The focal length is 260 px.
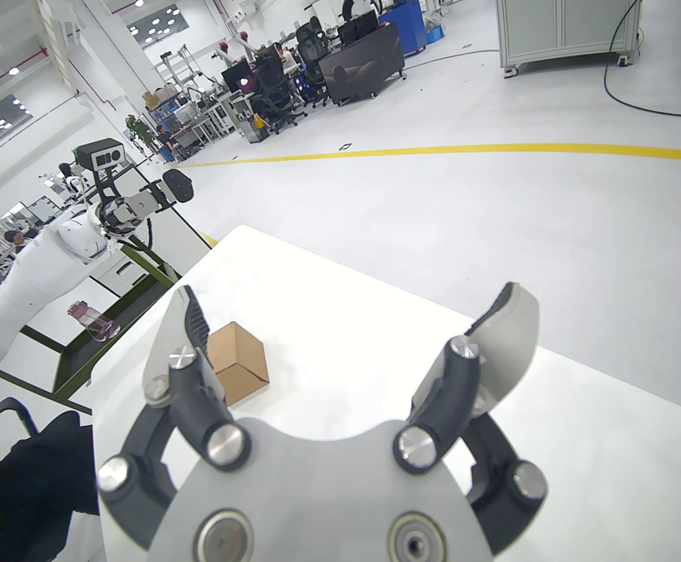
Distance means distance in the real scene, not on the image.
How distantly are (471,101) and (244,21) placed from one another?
5614 mm

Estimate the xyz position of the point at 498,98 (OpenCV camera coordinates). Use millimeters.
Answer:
(1402, -1397, 2045)

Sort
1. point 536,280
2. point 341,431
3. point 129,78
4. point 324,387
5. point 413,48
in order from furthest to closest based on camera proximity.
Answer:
1. point 129,78
2. point 413,48
3. point 536,280
4. point 324,387
5. point 341,431

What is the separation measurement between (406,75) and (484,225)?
3.074m

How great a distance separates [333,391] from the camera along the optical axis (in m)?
0.347

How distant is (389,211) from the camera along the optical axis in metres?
1.608

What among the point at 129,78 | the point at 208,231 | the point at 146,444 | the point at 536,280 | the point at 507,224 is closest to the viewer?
the point at 146,444

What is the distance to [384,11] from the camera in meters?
3.537

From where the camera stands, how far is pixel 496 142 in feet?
5.367

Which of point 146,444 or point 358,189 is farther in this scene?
point 358,189

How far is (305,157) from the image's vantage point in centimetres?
278.9

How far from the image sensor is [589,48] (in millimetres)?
1693

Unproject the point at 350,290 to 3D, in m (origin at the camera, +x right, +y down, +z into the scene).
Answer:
(0.029, 0.047, 0.453)

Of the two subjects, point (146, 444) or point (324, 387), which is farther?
point (324, 387)

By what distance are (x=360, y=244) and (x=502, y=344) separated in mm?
1439

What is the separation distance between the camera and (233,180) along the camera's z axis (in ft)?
10.644

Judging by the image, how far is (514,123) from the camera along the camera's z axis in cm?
170.7

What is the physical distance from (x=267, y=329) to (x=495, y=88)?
2.926 metres

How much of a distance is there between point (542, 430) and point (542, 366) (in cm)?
6.6

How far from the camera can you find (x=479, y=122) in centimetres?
189.1

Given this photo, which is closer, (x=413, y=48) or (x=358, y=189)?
(x=358, y=189)

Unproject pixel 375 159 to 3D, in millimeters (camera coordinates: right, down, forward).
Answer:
(352, -880, 2144)

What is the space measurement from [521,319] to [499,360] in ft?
0.050
